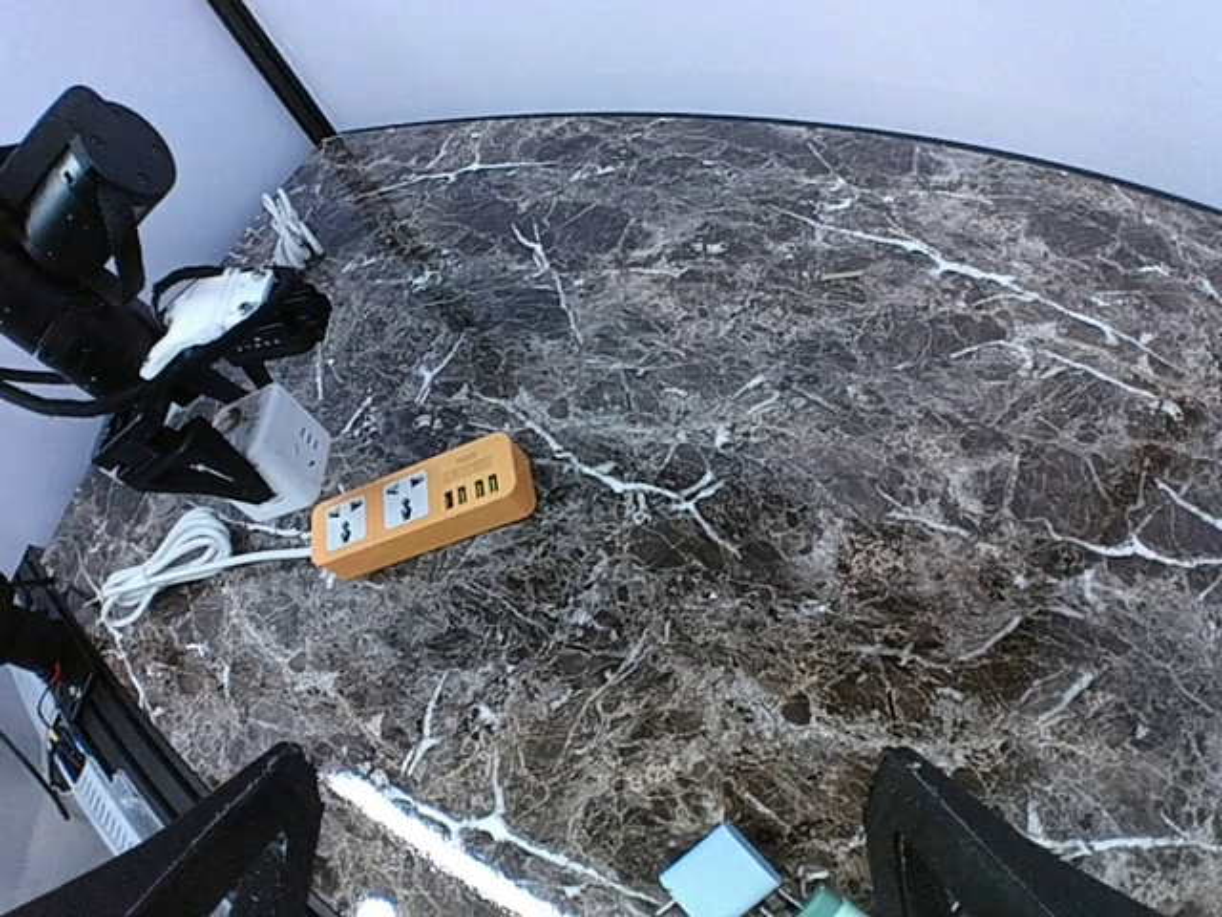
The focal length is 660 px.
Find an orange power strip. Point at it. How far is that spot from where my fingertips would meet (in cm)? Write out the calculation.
Where the fingertips would meet: at (595, 792), depth ≈ 9.4 cm
Orange power strip: at (472, 488), depth ≈ 39.9 cm
Ahead = object depth - fingertip depth = 39.9 - 9.4 = 30.5 cm
Right of the fingertips ≈ -7.5 cm
Down from the fingertips ≈ -3.5 cm
Total distance = √(ahead² + right² + down²) = √(30.5² + (-7.5)² + (-3.5)²) = 31.6 cm
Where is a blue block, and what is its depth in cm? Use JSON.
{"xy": [722, 877], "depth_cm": 25.8}
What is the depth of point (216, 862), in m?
0.06
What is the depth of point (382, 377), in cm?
52.1
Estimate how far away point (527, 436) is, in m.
0.45
